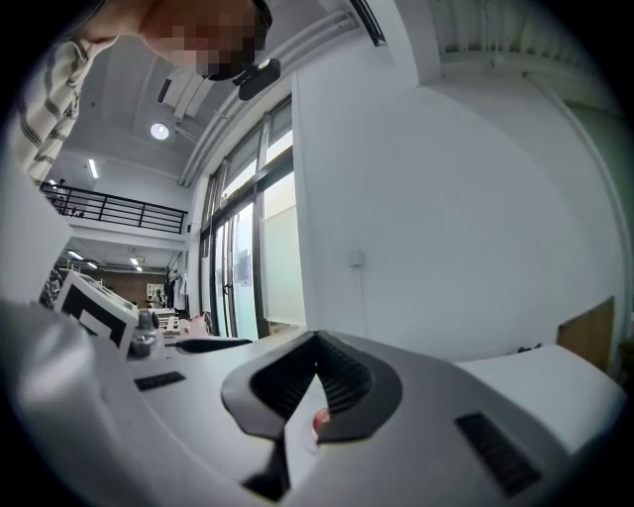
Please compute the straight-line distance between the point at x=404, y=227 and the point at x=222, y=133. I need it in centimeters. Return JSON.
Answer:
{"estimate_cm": 424.8}
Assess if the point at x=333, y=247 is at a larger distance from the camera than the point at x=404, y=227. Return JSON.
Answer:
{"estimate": true}
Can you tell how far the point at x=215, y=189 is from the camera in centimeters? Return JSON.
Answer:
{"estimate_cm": 321.4}
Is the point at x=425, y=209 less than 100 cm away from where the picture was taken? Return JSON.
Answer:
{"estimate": true}
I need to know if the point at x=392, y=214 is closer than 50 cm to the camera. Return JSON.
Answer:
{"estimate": false}
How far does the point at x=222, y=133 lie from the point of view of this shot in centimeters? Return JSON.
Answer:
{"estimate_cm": 256.7}
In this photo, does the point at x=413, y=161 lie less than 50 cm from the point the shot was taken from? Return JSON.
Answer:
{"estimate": false}
